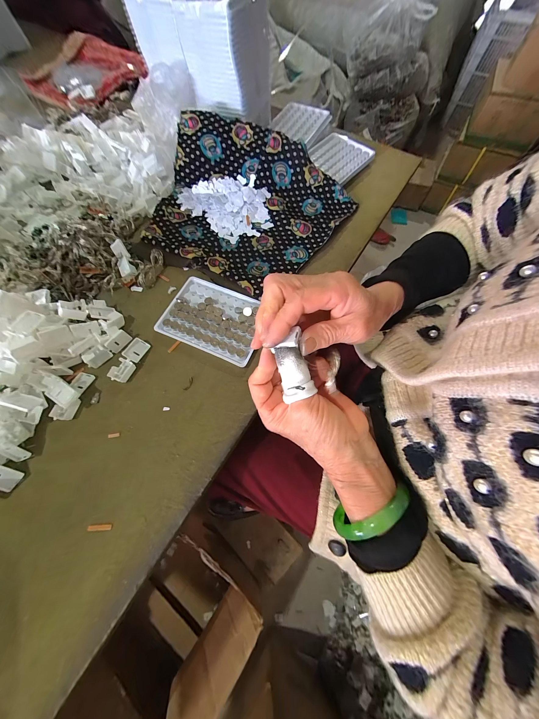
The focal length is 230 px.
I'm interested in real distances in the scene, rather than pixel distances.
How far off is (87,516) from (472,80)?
289.9 centimetres

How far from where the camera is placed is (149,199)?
359 millimetres

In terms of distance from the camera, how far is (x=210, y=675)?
1.556 ft

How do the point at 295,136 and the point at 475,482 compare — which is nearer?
the point at 475,482

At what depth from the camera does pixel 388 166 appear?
0.44 metres

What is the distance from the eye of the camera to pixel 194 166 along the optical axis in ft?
1.19

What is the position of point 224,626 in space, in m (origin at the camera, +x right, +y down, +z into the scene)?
(-0.104, 0.625, 0.536)

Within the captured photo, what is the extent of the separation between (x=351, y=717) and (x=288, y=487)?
2.519 ft

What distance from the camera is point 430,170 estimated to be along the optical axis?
135.0cm

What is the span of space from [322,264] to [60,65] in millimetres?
814

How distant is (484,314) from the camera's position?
157mm

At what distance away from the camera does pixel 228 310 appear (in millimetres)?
305

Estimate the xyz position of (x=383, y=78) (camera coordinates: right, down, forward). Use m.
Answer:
(0.526, -1.300, 1.062)

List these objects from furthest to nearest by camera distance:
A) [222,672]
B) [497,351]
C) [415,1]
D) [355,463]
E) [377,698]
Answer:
[415,1] → [377,698] → [222,672] → [355,463] → [497,351]

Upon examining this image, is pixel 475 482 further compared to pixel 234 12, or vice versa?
pixel 234 12

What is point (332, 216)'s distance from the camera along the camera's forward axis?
1.217 ft

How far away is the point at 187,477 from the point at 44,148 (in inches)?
22.67

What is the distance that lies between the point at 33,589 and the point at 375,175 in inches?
27.99

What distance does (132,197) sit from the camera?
14.79 inches

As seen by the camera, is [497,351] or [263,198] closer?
[497,351]

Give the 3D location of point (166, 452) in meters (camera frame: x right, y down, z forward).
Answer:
(-0.110, 0.099, 0.244)

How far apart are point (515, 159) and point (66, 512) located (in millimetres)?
2023

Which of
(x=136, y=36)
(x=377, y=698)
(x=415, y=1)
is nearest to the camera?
(x=136, y=36)
